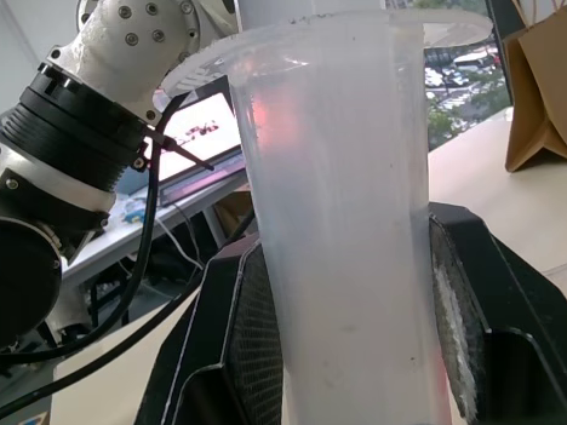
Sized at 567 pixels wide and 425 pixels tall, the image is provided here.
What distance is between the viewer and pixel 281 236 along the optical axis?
8.5cm

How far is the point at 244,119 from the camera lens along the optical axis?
0.283 ft

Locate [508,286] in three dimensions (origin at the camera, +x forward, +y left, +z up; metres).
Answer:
(0.064, -0.031, -0.010)

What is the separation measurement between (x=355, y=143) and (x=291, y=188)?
0.013 metres

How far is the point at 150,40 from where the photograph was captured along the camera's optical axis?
8.85 inches

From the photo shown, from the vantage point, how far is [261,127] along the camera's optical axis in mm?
84

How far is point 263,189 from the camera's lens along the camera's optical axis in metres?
0.086

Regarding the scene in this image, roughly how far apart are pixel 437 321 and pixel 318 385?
0.085 feet

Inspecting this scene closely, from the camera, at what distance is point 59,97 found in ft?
0.774

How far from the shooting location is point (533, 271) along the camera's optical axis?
0.067 m

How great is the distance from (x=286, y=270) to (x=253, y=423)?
2.8 centimetres

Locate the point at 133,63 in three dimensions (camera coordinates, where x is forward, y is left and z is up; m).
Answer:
(0.227, 0.070, 0.070)

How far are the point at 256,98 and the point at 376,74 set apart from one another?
2.1cm

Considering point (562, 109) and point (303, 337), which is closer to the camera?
point (303, 337)

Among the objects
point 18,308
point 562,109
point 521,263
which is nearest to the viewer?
point 521,263

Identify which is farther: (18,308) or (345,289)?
(18,308)

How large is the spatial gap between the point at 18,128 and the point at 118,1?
7.8 cm

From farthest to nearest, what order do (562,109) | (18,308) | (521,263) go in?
(562,109) > (18,308) > (521,263)

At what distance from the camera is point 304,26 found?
0.076 meters

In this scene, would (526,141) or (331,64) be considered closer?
(331,64)

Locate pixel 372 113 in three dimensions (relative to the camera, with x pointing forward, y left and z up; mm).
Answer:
(77, -14, 16)

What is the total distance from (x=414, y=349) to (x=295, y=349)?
0.074ft

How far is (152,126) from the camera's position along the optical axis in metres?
0.258
